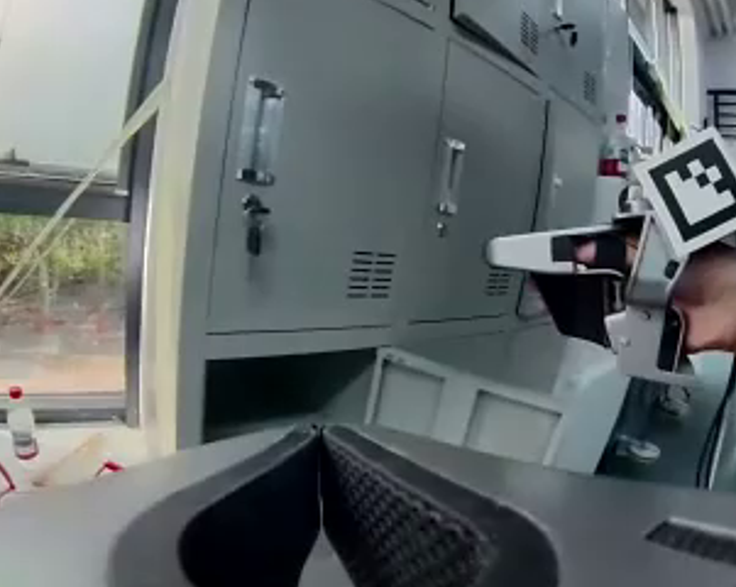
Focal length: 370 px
Question: Report the depth value at the lockers at (353, 118). Report lengths in cm.
Answer: Around 40.8 cm.

Question: what depth is the surface at (551, 167) at
Report lengths in cm.
Answer: Around 68.5 cm.

Question: How do the surface at (570, 265) and the surface at (96, 414) compare, which is closer to the camera?
Answer: The surface at (570, 265).

Question: Please compare the surface at (191, 160) and the surface at (605, 253) and say which is nearer to the camera.
Answer: The surface at (605, 253).

Question: Is the surface at (204, 84) or is the surface at (199, 424) the farther one from the camera?
Answer: The surface at (199, 424).

Question: If you measured straight from the surface at (605, 253) to the lockers at (353, 118) with a ruler, what would you get? Report lengths in cm.
Answer: Around 30.5 cm.

